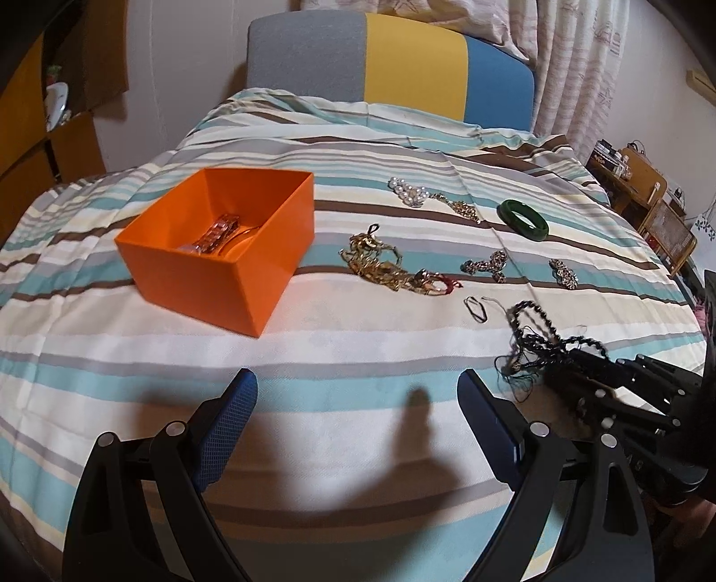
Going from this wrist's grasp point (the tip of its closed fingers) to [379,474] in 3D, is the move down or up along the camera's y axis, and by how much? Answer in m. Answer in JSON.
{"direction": "down", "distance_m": 0.046}

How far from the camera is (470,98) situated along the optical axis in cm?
75.6

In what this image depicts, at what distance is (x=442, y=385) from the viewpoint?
0.469ft

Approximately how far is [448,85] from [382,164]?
0.758 meters

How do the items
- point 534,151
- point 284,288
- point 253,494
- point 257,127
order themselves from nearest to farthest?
point 253,494, point 284,288, point 257,127, point 534,151

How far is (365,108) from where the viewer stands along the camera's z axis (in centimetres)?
71.7

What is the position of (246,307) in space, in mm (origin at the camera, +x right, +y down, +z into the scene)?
(-55, 4, 127)

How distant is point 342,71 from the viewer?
0.649 m

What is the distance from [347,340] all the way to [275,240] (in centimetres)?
6.8

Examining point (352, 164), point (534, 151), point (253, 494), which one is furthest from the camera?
point (534, 151)

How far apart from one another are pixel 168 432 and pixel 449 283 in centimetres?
19.4

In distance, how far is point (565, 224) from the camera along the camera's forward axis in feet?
1.054

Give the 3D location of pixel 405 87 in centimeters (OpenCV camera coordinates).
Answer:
(15.9, -71.0, 71.0)

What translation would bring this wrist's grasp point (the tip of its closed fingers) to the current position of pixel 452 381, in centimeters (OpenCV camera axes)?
(5.3, 1.1, 1.5)

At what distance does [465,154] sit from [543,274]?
0.324m

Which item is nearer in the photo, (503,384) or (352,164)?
(503,384)

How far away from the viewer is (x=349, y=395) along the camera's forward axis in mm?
134

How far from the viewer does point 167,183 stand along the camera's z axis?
255 millimetres

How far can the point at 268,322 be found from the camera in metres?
0.157

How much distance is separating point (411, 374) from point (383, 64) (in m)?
0.948

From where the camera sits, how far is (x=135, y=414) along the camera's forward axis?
107 millimetres

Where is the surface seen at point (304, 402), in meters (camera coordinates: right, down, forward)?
(-0.027, 0.051, 0.129)

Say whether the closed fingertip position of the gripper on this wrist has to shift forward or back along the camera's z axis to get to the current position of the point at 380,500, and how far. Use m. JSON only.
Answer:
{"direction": "back", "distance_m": 0.029}

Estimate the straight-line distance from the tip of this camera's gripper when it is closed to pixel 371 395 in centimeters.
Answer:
1.6

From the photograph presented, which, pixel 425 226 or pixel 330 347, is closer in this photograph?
pixel 330 347

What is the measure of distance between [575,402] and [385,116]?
89.7cm
